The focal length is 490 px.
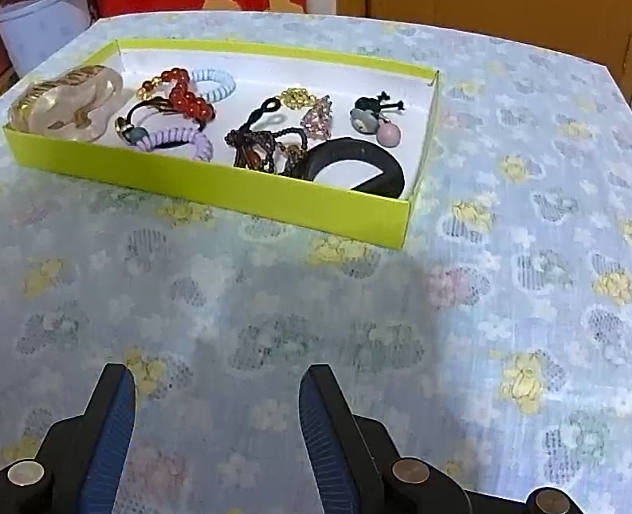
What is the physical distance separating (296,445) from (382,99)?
246mm

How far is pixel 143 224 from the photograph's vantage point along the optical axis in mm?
264

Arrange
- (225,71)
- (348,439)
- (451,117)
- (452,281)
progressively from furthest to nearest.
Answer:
(225,71) → (451,117) → (452,281) → (348,439)

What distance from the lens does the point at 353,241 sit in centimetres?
25.9

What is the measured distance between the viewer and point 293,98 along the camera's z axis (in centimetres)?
34.9

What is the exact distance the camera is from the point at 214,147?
31.2 centimetres

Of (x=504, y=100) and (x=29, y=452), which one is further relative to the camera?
(x=504, y=100)

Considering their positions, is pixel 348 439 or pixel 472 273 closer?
pixel 348 439

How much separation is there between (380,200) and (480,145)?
13.2 centimetres

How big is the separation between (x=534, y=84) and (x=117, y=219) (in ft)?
1.18

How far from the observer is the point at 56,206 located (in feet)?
0.90

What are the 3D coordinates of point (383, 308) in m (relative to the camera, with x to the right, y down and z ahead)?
(0.032, 0.024, 0.229)

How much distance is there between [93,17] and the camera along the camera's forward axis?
787 mm

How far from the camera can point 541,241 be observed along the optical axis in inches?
10.25

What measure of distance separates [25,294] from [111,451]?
0.18 m

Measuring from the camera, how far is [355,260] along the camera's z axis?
9.81 inches

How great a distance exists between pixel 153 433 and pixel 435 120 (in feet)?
0.91

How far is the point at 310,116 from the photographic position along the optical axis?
0.33 m

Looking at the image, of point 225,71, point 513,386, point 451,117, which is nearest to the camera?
point 513,386

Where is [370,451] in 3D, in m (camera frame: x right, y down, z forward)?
(0.012, 0.037, 0.088)

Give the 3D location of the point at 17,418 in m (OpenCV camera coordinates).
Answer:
(-0.129, 0.074, 0.180)

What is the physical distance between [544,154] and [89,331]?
311 mm

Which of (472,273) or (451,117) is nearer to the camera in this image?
(472,273)
